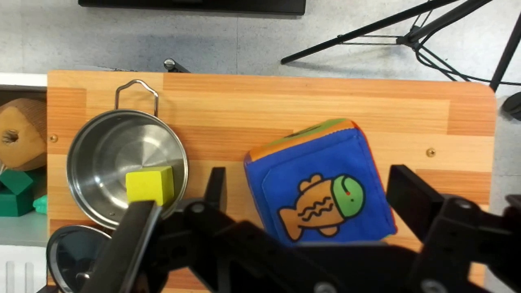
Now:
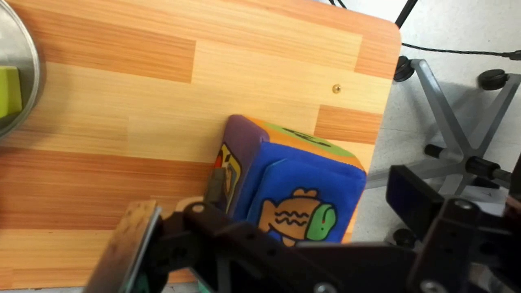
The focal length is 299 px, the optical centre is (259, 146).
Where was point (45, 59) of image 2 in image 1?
[188, 158]
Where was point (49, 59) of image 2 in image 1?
[191, 158]
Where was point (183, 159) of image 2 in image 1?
hidden
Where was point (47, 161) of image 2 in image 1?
hidden
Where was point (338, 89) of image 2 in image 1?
[432, 153]
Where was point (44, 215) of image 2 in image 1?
[186, 278]
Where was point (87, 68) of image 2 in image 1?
[215, 161]
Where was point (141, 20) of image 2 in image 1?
[251, 121]
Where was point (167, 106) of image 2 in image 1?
hidden
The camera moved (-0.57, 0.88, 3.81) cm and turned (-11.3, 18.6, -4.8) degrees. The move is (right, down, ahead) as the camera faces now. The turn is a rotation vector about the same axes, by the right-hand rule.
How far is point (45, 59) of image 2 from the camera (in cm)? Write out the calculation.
Same point in image 1: (188, 158)
Lens distortion: small
With the camera's turn undone = (188, 158) rotated by (11.3, -18.6, 4.8) degrees = (72, 84)
Shift in x = 72 - 45 = 27 px
Pixels from centre = 72 - 259 = -187 px
Depth = (focal length * move right - pixels from centre * move ahead) / shift = (299 * (-0.57) - (-187) * 3.81) / 27 = (-170.43 - (-712.47)) / 27 = 542.04 / 27 = 20.1 cm
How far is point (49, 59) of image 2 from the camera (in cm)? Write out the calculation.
Same point in image 1: (191, 158)
Lens distortion: small
With the camera's turn undone = (191, 158) rotated by (11.3, -18.6, 4.8) degrees = (76, 84)
Shift in x = 76 - 49 = 27 px
Pixels from centre = 76 - 259 = -183 px
Depth = (focal length * move right - pixels from centre * move ahead) / shift = (299 * (-0.57) - (-183) * 3.81) / 27 = (-170.43 - (-697.23)) / 27 = 526.8 / 27 = 19.5 cm
